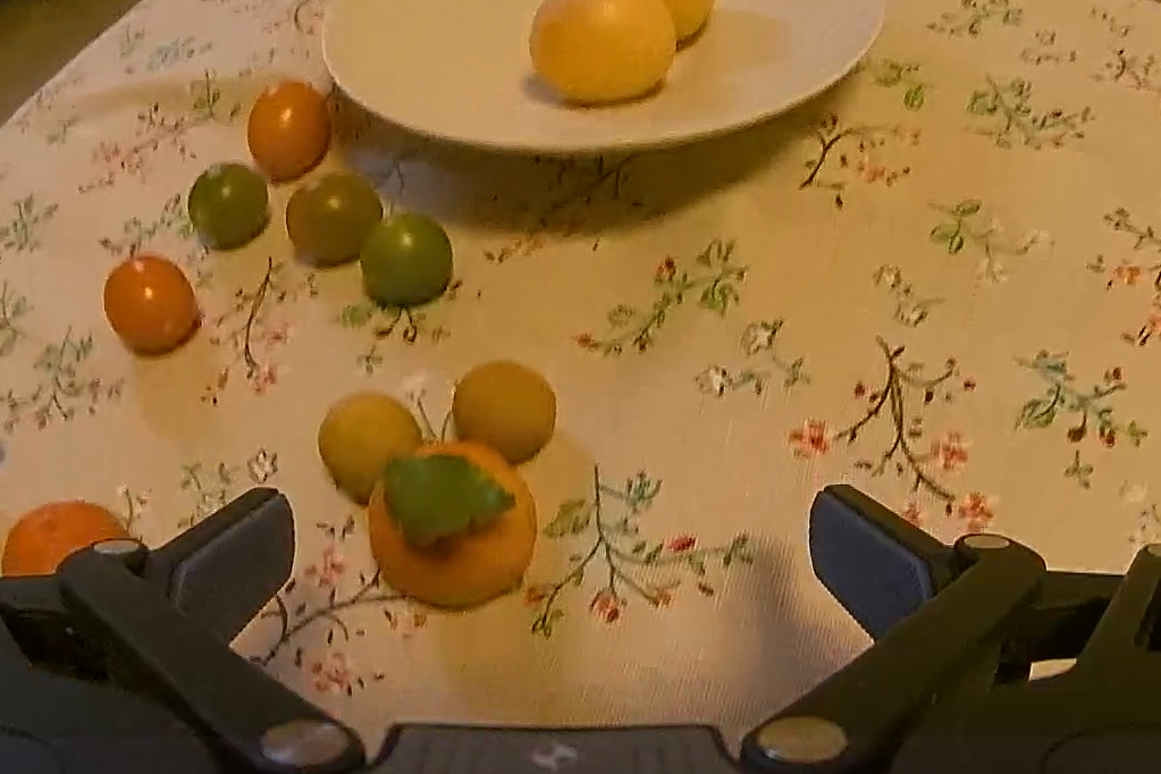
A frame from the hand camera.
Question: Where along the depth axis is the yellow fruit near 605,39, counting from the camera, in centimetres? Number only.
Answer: 27.0

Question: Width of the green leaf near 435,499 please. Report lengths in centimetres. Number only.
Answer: 2.2

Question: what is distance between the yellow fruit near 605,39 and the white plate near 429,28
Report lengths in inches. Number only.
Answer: 3.5

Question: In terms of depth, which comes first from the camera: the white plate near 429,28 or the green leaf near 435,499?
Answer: green leaf

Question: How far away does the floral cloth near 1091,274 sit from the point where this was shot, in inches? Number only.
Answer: 8.4

